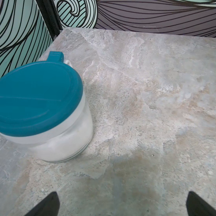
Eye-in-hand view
Question: fingers to the cup located at (34, 97) how far
A: 23.2 cm
B: 10.8 cm
Answer: B

